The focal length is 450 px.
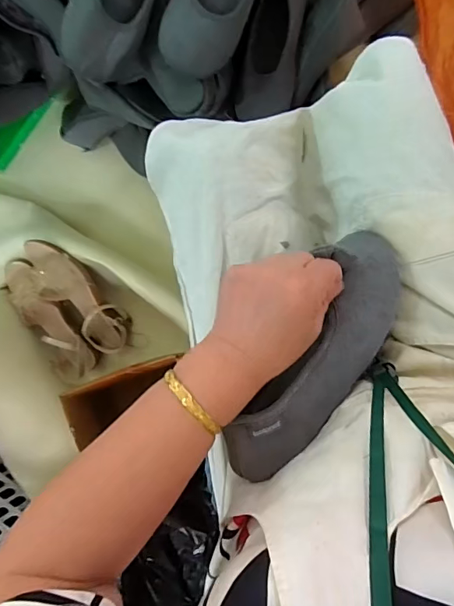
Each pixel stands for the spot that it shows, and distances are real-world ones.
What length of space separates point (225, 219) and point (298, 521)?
27.3cm

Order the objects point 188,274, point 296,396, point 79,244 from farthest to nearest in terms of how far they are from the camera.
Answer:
1. point 79,244
2. point 188,274
3. point 296,396

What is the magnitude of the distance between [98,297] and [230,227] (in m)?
0.543

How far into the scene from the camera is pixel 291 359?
339 mm

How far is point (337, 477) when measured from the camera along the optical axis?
282mm

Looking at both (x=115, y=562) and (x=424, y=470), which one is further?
(x=115, y=562)

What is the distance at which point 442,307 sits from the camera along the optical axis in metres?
0.379

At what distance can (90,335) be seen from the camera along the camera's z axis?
894 millimetres

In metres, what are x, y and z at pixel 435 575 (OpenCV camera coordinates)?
(0.100, 0.130, 0.200)

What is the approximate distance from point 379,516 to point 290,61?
0.718 metres

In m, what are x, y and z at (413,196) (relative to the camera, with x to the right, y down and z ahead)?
(0.166, -0.094, 0.384)

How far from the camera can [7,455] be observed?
86.7 centimetres

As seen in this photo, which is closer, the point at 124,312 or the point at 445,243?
the point at 445,243

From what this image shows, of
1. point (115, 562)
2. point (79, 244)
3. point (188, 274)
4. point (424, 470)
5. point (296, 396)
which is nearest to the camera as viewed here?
point (424, 470)

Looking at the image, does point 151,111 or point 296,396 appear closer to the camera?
point 296,396

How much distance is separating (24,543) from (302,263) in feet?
0.843

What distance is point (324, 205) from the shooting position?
491 mm

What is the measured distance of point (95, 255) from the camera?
0.843m

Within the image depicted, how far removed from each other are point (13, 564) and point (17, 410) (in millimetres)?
655

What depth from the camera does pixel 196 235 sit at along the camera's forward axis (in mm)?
441

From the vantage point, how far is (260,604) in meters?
0.205

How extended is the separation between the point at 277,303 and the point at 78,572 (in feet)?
0.694

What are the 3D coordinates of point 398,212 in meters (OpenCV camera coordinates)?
(0.153, -0.080, 0.386)
